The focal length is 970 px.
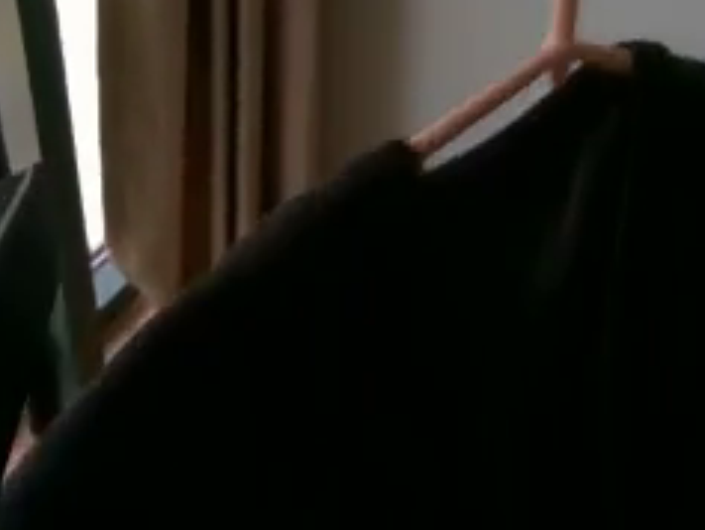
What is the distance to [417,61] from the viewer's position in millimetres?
1418

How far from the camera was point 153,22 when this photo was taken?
3.983 ft

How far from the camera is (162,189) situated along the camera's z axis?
1.403 m

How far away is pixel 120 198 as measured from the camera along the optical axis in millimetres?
1473

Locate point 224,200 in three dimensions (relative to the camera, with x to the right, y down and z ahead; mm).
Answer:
(-197, -99, 1464)

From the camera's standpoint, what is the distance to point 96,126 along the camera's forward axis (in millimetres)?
1373

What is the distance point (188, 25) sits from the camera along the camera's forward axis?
1.265 metres

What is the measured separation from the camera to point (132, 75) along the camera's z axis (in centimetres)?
129.0

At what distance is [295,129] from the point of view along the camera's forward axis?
145.0 cm

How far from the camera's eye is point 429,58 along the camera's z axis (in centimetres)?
140.9

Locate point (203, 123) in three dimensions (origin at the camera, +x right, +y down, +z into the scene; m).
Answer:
(-0.215, -0.204, 1.373)

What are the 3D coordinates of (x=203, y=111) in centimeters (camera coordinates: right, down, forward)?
(-21.2, -21.9, 135.8)
